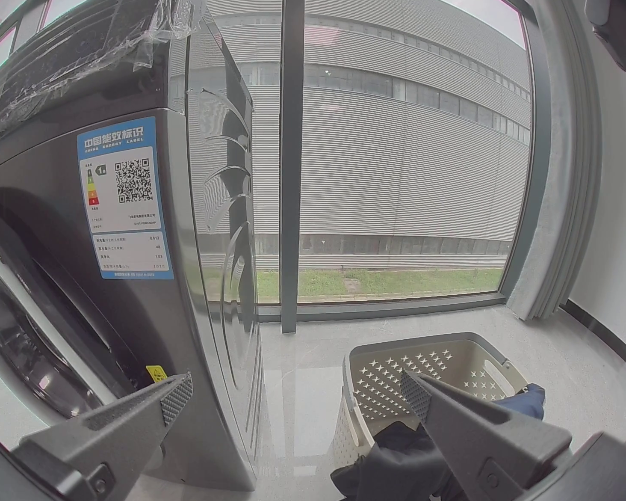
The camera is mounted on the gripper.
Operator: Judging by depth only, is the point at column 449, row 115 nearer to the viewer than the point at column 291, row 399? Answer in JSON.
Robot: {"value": false}
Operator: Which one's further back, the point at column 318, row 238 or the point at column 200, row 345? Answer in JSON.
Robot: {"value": "point at column 318, row 238"}
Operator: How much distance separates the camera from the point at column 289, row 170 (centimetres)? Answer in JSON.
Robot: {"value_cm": 73.0}
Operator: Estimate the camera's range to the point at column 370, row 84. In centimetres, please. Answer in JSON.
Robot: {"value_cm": 79.8}
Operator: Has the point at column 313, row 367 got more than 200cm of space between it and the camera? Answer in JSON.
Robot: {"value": false}
